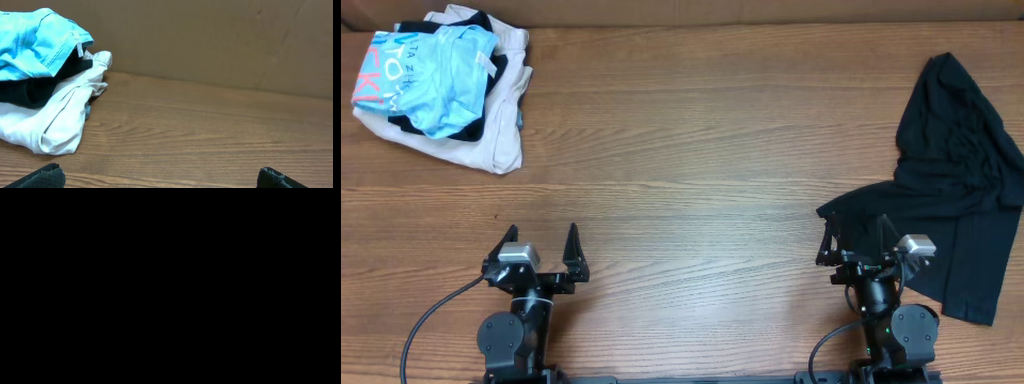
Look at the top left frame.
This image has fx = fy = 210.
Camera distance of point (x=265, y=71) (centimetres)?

About 63.0 cm from the camera.

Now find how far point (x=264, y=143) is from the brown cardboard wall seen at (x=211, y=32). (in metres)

Roughly 0.311 m in a straight line.

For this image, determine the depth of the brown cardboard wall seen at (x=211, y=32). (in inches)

It's about 22.0 in away.

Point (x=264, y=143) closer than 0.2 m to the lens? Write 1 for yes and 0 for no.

0

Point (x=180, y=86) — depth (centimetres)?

59.7 cm.

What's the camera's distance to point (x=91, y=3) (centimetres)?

51.2 cm from the camera.

